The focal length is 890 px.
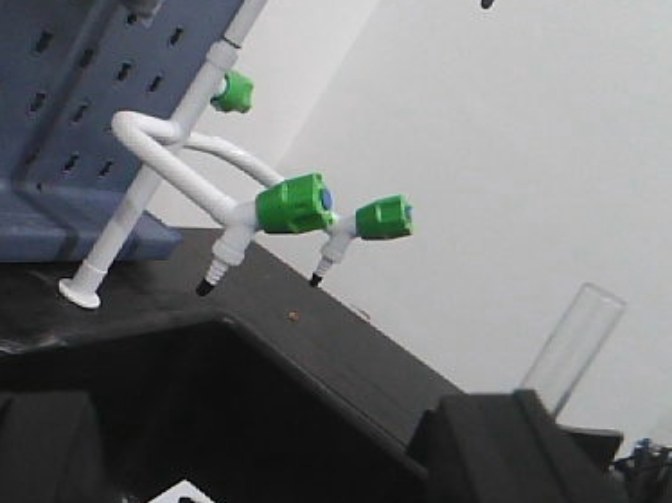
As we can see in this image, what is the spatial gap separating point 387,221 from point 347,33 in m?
0.704

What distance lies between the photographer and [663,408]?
1.456 meters

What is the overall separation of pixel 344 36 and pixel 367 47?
4.9 centimetres

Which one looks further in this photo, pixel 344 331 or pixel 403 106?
pixel 403 106

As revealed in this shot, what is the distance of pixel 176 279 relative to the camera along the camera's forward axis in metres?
1.053

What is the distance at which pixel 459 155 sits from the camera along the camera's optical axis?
1.451m

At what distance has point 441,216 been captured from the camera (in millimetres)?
1466

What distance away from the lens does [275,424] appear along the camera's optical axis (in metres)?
1.022

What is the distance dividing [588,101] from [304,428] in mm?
718

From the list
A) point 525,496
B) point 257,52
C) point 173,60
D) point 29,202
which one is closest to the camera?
point 525,496

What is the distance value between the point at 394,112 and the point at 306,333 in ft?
1.521

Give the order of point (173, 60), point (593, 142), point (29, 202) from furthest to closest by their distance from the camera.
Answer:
point (593, 142) > point (173, 60) > point (29, 202)

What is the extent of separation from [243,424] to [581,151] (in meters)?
0.711

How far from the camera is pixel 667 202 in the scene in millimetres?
1387

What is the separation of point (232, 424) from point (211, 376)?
6.2cm

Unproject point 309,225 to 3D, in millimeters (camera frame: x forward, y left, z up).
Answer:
(646, 19, 19)

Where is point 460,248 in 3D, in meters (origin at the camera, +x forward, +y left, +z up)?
(1.460, -0.204, 0.004)

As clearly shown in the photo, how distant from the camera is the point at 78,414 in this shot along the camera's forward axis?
0.111 meters

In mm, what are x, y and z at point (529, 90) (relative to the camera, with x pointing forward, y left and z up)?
(1414, -305, 255)

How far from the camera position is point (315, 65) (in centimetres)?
142.3

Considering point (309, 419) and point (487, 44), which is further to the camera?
point (487, 44)

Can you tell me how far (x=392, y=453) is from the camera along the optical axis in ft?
3.268
